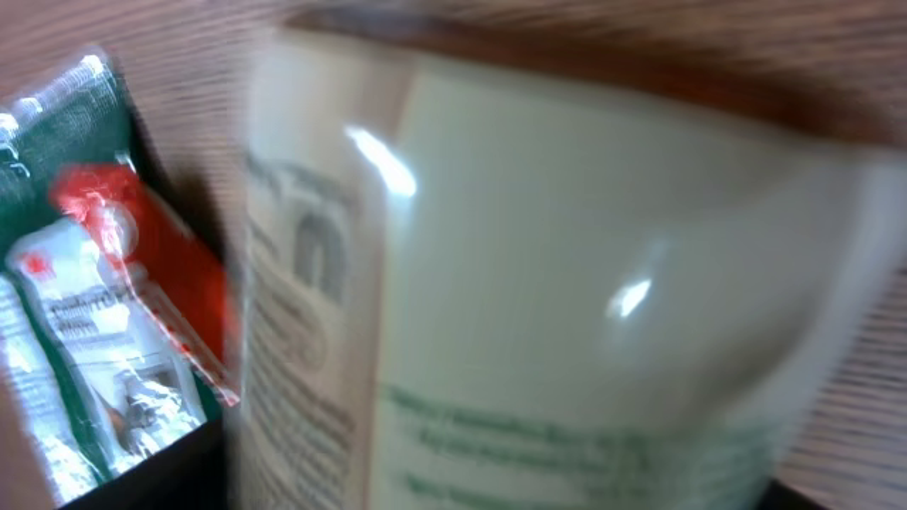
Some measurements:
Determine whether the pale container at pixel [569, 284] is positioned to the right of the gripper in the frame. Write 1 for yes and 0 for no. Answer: 1
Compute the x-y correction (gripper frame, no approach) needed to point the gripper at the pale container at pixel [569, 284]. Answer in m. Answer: Right 0.02 m; up 0.03 m.
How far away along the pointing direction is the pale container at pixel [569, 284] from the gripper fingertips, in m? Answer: 0.01 m.
